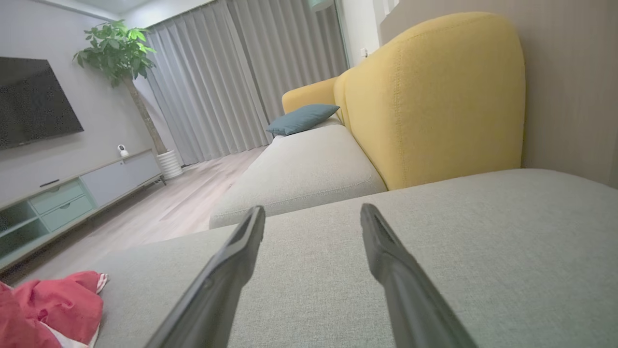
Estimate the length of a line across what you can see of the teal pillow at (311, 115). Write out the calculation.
Actual size ≈ 52.7 cm
Edges: (272, 132), (335, 105)
Size in the image = √((335 - 272)² + (132 - 105)²) = 69 px
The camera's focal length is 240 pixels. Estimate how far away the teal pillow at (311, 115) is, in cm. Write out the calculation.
Distance = focal length · actual size / size in the image = 240 · 52.7 / 69 = 183.3 cm
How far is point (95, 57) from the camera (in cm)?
265.2
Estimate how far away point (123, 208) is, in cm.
253.6
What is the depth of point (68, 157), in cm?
228.8
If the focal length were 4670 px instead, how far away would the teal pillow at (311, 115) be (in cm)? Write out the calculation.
Distance = focal length · actual size / size in the image = 4670 · 52.7 / 69 = 3566.8 cm
